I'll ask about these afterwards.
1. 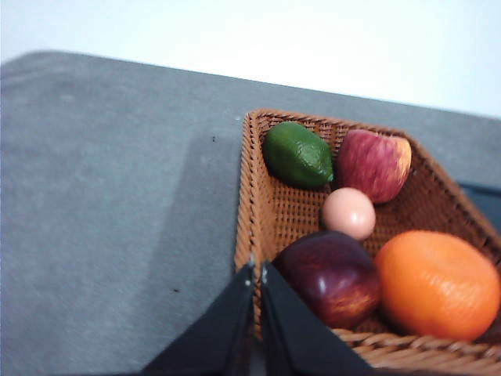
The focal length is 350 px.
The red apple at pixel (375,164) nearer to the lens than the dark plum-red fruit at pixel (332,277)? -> no
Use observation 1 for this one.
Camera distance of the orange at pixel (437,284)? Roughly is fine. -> The camera sees the orange at pixel (437,284) at a depth of 8 inches.
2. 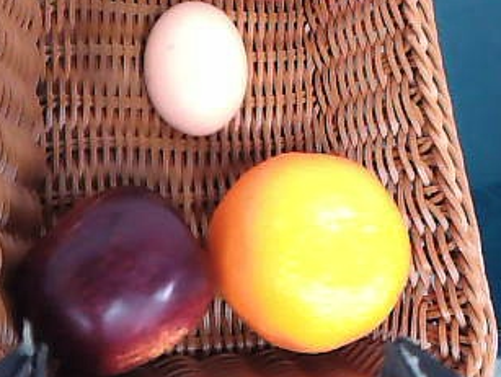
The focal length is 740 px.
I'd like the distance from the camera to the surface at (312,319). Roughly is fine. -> The distance from the camera to the surface at (312,319) is 10 inches.
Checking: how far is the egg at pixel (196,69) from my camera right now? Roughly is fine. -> The distance from the camera to the egg at pixel (196,69) is 12 inches.
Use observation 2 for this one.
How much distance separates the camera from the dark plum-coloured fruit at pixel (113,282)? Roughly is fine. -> The distance from the camera to the dark plum-coloured fruit at pixel (113,282) comes out to 9 inches.
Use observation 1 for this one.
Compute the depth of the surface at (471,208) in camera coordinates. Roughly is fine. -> The distance from the camera to the surface at (471,208) comes out to 12 inches.
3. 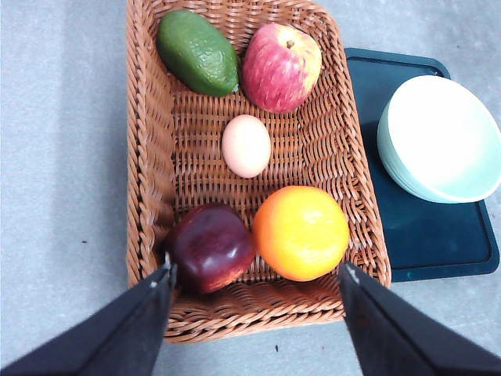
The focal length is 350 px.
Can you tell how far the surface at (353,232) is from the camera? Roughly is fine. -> The estimated depth of the surface at (353,232) from the camera is 12 inches.
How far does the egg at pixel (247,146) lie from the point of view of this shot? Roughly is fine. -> Looking through the camera, the egg at pixel (247,146) is about 12 inches away.
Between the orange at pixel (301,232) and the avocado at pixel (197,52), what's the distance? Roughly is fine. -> The straight-line distance between the orange at pixel (301,232) and the avocado at pixel (197,52) is 7 inches.
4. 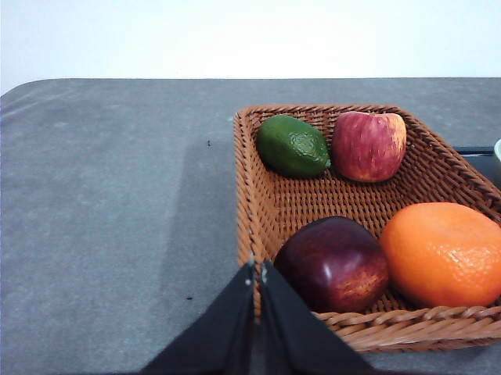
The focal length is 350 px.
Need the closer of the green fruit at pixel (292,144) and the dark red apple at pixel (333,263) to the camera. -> Between the green fruit at pixel (292,144) and the dark red apple at pixel (333,263), the lens is nearest to the dark red apple.
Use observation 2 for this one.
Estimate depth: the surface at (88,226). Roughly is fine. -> From where the picture was taken, the surface at (88,226) is about 10 inches away.
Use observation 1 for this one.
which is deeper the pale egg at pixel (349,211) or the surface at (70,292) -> Of the two, the pale egg at pixel (349,211) and the surface at (70,292), the farther is the pale egg at pixel (349,211).
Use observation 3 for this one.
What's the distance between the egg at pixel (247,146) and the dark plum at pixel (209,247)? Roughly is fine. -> Measured point to point, the egg at pixel (247,146) and the dark plum at pixel (209,247) are 4 inches apart.
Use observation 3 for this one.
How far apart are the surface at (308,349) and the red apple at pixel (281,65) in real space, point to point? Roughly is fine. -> The direct distance between the surface at (308,349) and the red apple at pixel (281,65) works out to 10 inches.
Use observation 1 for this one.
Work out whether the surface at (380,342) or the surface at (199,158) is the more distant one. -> Of the surface at (380,342) and the surface at (199,158), the one sitting further away is the surface at (199,158).
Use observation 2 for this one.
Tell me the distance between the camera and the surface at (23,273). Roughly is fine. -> The estimated depth of the surface at (23,273) from the camera is 10 inches.
